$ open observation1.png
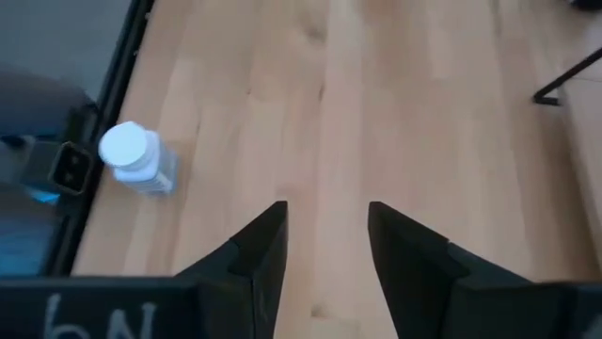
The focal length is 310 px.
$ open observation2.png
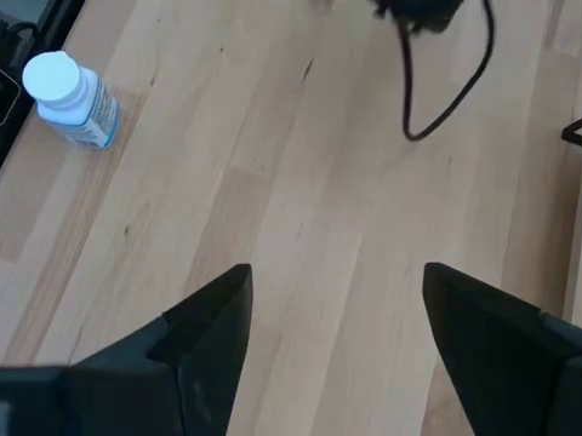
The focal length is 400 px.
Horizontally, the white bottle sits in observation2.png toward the left.
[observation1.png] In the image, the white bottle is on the left.
